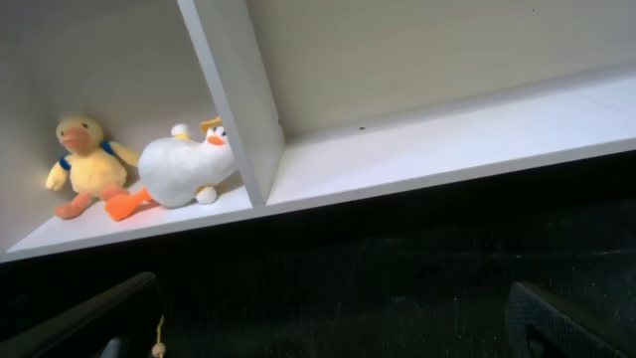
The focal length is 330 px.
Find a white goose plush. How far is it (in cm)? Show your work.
Pixel: (184, 167)
Opposite edges: (161, 139), (174, 206)
Span in pixels = sqrt((174 - 161)^2 + (206 - 139)^2) = 68 px
True span: about 7.4 cm
Depth = focal length * true span / span in pixels = 330 * 7.4 / 68 = 35.9 cm
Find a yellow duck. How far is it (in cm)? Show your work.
Pixel: (91, 164)
Opposite edges: (84, 210), (101, 127)
Span in pixels = sqrt((101 - 84)^2 + (210 - 127)^2) = 85 px
True span: about 11.2 cm
Depth = focal length * true span / span in pixels = 330 * 11.2 / 85 = 43.5 cm
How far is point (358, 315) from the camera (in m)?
0.292
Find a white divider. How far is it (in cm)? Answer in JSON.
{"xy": [217, 18], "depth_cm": 28.0}
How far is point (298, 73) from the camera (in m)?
0.457
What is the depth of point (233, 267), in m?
0.392
